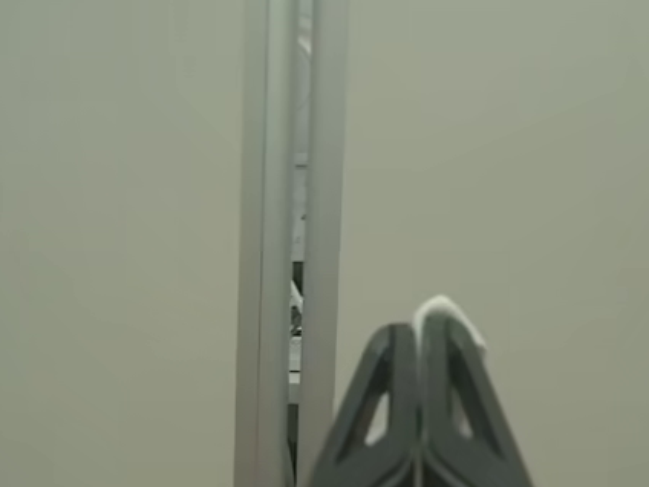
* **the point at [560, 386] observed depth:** 487 mm
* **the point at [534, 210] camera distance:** 501 mm
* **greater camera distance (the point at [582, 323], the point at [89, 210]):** The point at [89, 210]
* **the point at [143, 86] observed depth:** 634 mm
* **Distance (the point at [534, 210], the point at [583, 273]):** 54 mm
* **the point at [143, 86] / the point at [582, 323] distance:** 392 mm
